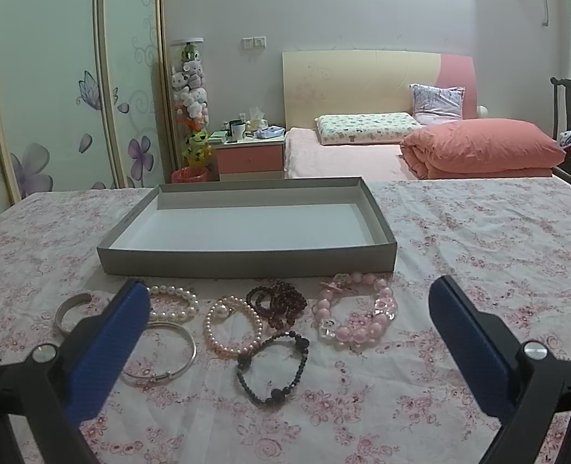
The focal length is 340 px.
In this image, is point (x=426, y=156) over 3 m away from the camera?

no

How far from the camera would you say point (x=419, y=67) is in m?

2.09 m

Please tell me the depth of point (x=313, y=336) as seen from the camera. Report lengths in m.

0.27 m

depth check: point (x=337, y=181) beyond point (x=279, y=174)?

no

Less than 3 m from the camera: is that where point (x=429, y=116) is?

yes

